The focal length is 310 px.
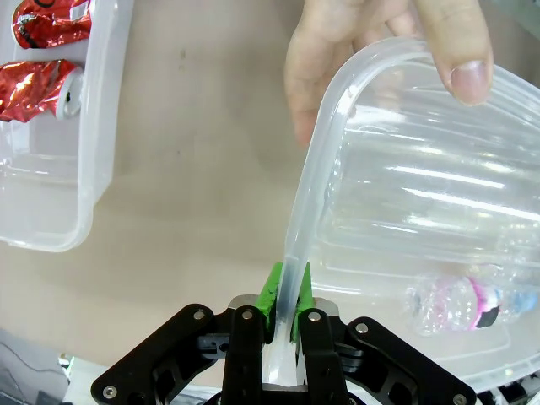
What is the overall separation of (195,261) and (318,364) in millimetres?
256

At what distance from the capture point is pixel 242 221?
30.7 centimetres

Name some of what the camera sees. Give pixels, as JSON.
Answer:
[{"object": "pink label", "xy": [481, 301]}]

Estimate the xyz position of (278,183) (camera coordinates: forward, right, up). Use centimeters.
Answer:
(29.5, 0.8, 2.3)

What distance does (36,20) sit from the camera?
0.182m

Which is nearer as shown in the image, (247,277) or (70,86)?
(70,86)

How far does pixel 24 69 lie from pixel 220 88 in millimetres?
201

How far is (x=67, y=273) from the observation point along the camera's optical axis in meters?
0.315

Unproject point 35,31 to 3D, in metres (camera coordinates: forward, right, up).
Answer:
(0.190, -0.220, 0.165)

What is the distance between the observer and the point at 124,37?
0.742ft

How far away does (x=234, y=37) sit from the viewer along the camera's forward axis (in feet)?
0.796

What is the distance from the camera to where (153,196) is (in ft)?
0.953

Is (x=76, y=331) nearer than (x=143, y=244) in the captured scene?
No

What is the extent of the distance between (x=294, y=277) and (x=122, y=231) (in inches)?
9.52

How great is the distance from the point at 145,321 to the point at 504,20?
1.918 ft

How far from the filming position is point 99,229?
0.298 meters

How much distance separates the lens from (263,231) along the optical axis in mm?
313
